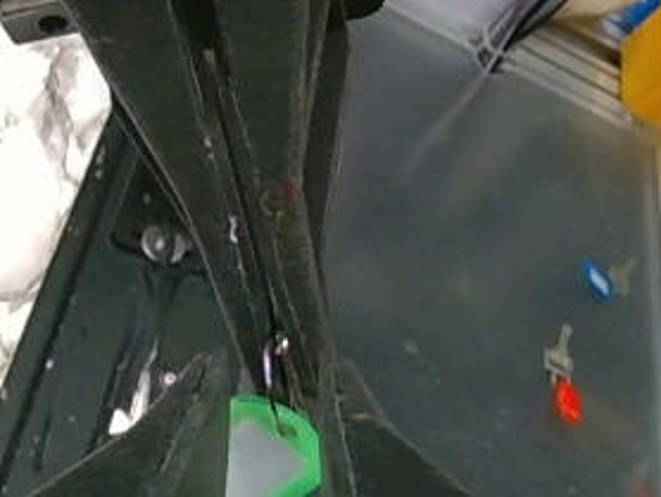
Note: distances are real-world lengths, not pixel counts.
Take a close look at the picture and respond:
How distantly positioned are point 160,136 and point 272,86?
19 mm

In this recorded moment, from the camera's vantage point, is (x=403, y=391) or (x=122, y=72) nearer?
(x=122, y=72)

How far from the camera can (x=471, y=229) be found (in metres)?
0.79

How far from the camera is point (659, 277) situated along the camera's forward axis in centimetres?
87.7

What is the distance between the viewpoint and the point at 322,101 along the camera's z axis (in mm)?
186

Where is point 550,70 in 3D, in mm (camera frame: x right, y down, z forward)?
(225, -183, 960)

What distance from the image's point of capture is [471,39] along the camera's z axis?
2.989ft

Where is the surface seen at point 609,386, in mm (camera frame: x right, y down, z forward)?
(232, 114, 775)

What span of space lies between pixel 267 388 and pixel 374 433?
0.166 ft

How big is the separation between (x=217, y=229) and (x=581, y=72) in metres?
0.90

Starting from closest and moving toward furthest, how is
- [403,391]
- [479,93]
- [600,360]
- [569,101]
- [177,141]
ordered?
[177,141]
[403,391]
[600,360]
[479,93]
[569,101]

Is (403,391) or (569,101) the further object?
(569,101)

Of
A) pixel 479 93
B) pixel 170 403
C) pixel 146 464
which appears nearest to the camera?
pixel 146 464

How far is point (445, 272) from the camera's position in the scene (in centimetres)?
75.0

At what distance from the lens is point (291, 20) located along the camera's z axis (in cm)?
13.8

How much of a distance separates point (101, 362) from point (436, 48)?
472mm

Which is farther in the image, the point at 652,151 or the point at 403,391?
the point at 652,151

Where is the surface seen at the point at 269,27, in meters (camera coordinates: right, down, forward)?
(-0.009, -0.033, 0.138)

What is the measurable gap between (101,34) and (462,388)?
594 mm

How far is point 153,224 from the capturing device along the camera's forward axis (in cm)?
63.8

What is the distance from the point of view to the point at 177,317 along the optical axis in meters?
0.62

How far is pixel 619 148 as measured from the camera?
3.106 ft

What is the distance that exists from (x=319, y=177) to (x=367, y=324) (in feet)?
1.68
